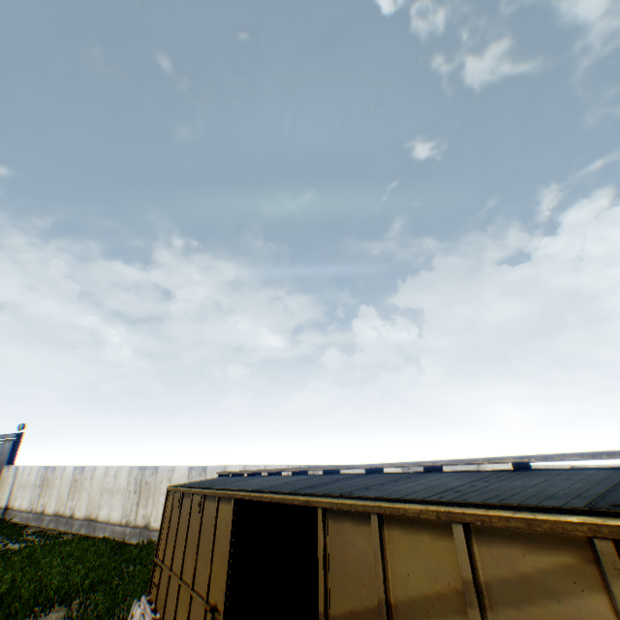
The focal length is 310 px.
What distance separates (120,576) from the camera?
11.9 m

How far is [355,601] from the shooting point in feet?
9.49

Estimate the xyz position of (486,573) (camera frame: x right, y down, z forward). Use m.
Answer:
(1.20, 1.78, 2.10)

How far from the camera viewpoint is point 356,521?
312 centimetres

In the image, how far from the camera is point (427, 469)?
4.17 metres

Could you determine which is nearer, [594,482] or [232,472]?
[594,482]

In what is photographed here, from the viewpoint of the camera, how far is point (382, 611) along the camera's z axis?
102 inches

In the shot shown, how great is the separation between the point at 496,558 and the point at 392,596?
3.49 feet

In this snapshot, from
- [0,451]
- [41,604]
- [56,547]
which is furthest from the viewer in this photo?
[0,451]

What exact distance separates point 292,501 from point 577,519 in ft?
10.1

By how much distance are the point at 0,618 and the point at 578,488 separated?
50.8 ft

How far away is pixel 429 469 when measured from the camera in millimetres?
4191

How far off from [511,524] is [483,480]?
3.89ft

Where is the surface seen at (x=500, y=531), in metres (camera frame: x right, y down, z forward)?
(1.29, 1.50, 2.10)

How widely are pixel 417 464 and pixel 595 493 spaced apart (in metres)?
2.34

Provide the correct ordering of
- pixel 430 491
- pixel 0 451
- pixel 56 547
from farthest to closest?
pixel 0 451 > pixel 56 547 > pixel 430 491

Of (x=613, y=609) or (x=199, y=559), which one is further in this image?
(x=199, y=559)

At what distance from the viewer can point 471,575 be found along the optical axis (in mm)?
2125

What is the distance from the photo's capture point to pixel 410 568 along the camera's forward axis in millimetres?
2541

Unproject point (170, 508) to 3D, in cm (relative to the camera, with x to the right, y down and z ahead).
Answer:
(-373, 531, 831)

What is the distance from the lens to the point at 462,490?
8.88 ft

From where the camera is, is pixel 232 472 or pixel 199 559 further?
pixel 232 472

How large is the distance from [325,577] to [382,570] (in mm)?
893
